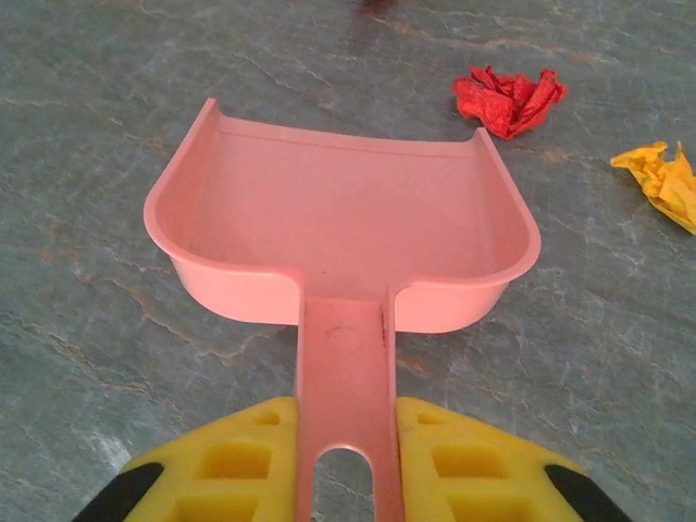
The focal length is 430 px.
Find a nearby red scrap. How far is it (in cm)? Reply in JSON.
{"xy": [509, 100], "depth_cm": 26.7}
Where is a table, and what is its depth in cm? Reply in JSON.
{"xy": [98, 120], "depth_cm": 31.0}
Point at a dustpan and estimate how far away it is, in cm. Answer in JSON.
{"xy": [337, 218], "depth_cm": 18.5}
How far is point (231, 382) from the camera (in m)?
0.222
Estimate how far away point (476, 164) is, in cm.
21.1
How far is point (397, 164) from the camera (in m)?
0.209
